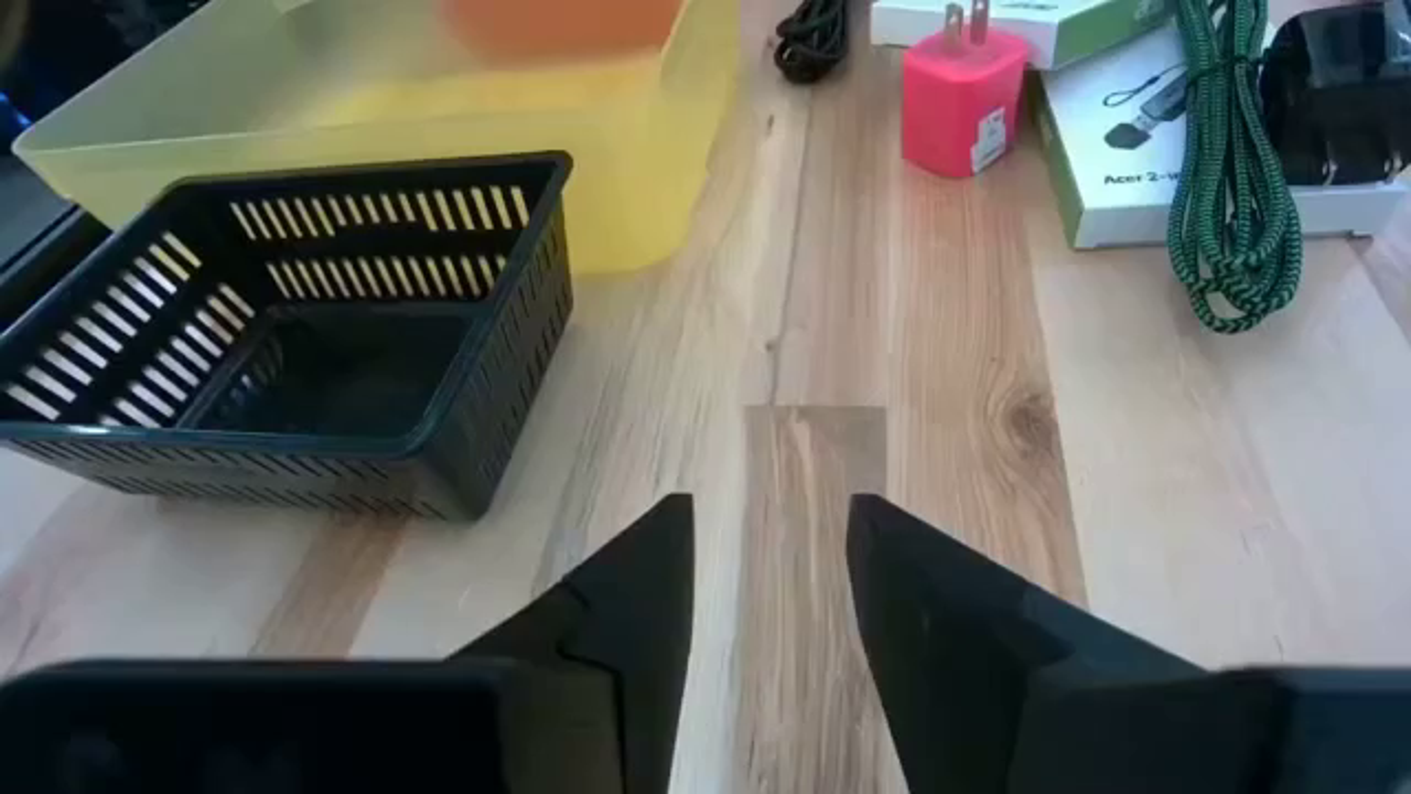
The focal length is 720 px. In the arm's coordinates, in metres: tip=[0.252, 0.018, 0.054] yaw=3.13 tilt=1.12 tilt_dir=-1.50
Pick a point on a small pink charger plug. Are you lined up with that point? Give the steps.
Small pink charger plug: pixel (962, 69)
Spot straight below the gripper: (802, 690)
Offset right in the picture ≈ 0.071 m
Offset up in the picture ≈ 0.180 m
Picture right, in the arm's axes = (cos(yaw), sin(yaw)) = (cos(3.13), sin(3.13)) = (-1.000, 0.012)
Picture up, in the arm's axes = (-sin(yaw), cos(yaw)) = (-0.012, -1.000)
Move = offset right × picture right + offset up × picture up = 0.071 × (-1.000, 0.012) + 0.180 × (-0.012, -1.000) = (-0.073, -0.179) m
Target = tip + move = (0.252, 0.018) + (-0.073, -0.179) = (0.179, -0.161) m
Distance to move = √((-0.073)² + (-0.179)²) = 0.193 m
Lined up (within 0.02 m)? 0.193 ≥ 0.02, so no
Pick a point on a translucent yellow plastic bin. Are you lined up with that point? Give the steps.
Translucent yellow plastic bin: pixel (287, 84)
Spot straight below the gripper: (802, 690)
Offset right in the picture ≈ -0.244 m
Offset up in the picture ≈ 0.318 m
Picture right, in the arm's axes = (cos(yaw), sin(yaw)) = (cos(3.13), sin(3.13)) = (-1.000, 0.012)
Picture up, in the arm's axes = (-sin(yaw), cos(yaw)) = (-0.012, -1.000)
Move = offset right × picture right + offset up × picture up = -0.244 × (-1.000, 0.012) + 0.318 × (-0.012, -1.000) = (0.240, -0.321) m
Target = tip + move = (0.252, 0.018) + (0.240, -0.321) = (0.492, -0.303) m
Distance to move = √(0.240² + (-0.321)²) = 0.401 m
Lined up (within 0.02 m)? 0.401 ≥ 0.02, so no
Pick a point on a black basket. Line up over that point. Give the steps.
Black basket: pixel (287, 353)
Spot straight below the gripper: (802, 690)
Offset right in the picture ≈ -0.174 m
Offset up in the picture ≈ 0.128 m
Picture right, in the arm's axes = (cos(yaw), sin(yaw)) = (cos(3.13), sin(3.13)) = (-1.000, 0.012)
Picture up, in the arm's axes = (-sin(yaw), cos(yaw)) = (-0.012, -1.000)
Move = offset right × picture right + offset up × picture up = -0.174 × (-1.000, 0.012) + 0.128 × (-0.012, -1.000) = (0.172, -0.130) m
Target = tip + move = (0.252, 0.018) + (0.172, -0.130) = (0.424, -0.112) m
Distance to move = √(0.172² + (-0.130)²) = 0.216 m
Lined up before the move (within 0.02 m)? 0.216 ≥ 0.02, so no
